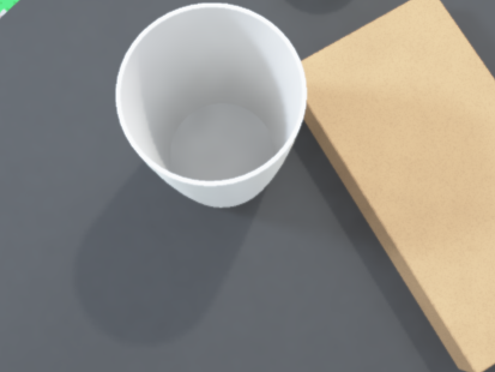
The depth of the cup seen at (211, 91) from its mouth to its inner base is 0.131 m.
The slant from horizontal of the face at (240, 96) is 85 deg.
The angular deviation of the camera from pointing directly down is 9 deg.
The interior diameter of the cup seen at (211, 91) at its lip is 0.082 m.
